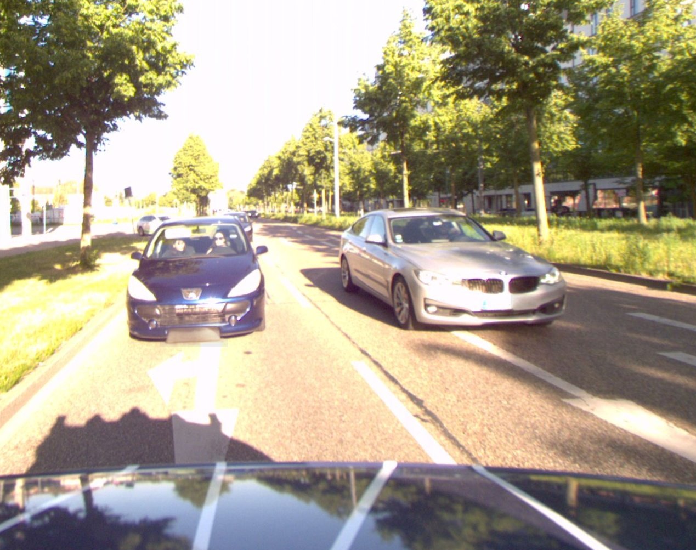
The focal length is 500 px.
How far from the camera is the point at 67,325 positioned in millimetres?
6443

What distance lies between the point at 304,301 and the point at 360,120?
18.1 metres

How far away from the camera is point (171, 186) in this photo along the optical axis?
48.5 metres

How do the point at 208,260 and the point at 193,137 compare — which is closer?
the point at 208,260

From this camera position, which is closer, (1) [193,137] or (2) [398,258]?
(2) [398,258]

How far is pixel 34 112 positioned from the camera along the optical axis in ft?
34.4

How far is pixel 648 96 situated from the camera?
26.0 meters

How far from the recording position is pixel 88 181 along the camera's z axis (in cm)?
1219

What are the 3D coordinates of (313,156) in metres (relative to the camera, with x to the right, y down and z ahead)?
(-3.11, -9.75, 41.03)

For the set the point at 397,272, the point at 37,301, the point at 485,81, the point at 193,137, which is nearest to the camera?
the point at 397,272

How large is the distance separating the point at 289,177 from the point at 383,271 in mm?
49496

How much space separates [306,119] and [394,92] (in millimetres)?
31716

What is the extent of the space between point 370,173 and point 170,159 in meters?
31.9

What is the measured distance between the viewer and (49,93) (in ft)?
35.1

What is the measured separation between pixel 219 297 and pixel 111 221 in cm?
5416

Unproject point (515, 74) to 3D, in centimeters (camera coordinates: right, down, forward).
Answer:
(431, -547, 1452)

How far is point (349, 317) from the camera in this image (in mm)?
7931

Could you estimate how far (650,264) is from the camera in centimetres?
1117

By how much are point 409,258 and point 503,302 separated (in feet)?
4.34

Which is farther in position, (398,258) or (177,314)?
(398,258)

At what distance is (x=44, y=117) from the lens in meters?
11.1

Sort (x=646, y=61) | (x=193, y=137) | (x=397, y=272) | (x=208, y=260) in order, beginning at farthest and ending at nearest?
(x=193, y=137)
(x=646, y=61)
(x=208, y=260)
(x=397, y=272)

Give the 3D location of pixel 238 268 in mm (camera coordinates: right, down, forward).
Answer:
(-1495, -68, 6559)
